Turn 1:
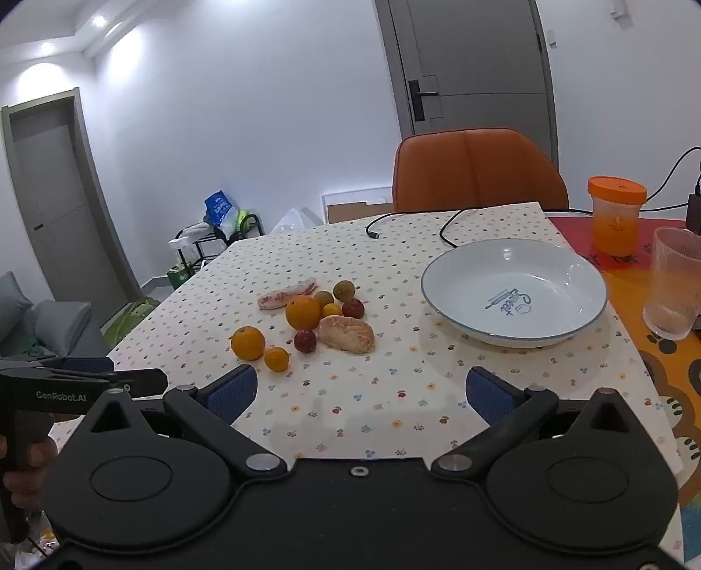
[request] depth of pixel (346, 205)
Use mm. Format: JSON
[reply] {"value_mm": 1873}
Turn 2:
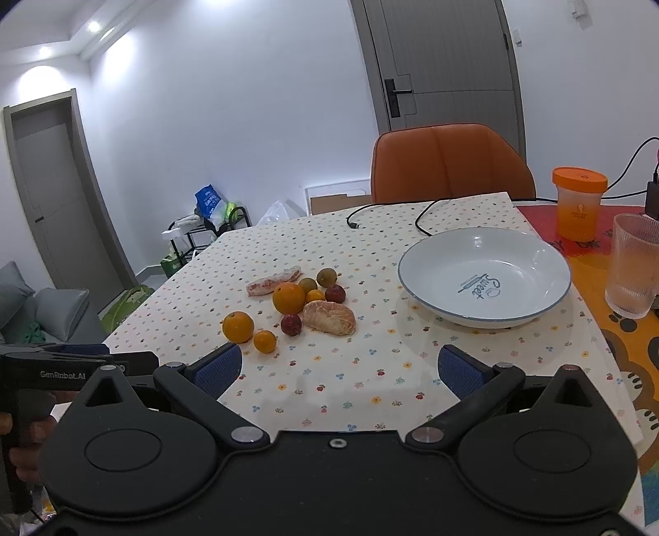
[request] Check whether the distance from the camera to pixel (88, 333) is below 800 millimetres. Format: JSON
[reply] {"value": false}
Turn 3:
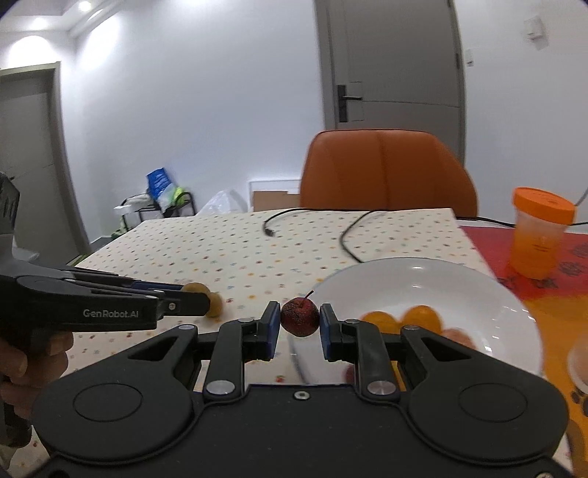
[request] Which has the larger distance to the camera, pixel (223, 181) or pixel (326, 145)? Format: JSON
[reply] {"value": "pixel (223, 181)"}
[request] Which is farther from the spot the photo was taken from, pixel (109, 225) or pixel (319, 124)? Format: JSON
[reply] {"value": "pixel (109, 225)"}
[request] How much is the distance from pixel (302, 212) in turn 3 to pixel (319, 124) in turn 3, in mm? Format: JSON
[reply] {"value_mm": 1245}
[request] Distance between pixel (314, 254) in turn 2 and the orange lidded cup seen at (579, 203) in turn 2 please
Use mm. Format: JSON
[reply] {"value_mm": 455}
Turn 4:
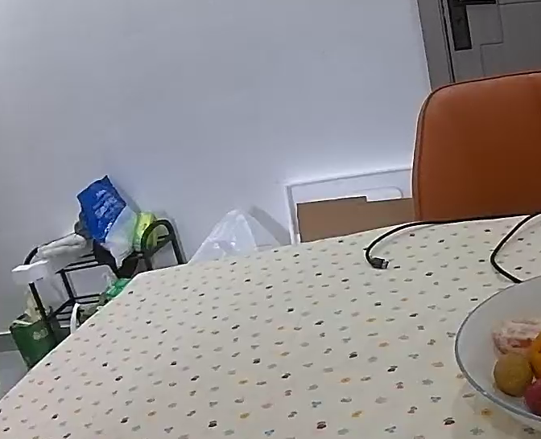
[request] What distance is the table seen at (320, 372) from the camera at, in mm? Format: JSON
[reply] {"value_mm": 462}
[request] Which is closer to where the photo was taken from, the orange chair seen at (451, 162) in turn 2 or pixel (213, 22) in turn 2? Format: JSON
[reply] {"value": "orange chair seen at (451, 162) in turn 2"}
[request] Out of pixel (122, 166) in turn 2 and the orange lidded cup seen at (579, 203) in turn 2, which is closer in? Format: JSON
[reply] {"value": "orange lidded cup seen at (579, 203) in turn 2"}
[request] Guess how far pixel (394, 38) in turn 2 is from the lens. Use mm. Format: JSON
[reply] {"value_mm": 1356}
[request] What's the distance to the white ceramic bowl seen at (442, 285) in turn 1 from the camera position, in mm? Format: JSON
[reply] {"value_mm": 365}
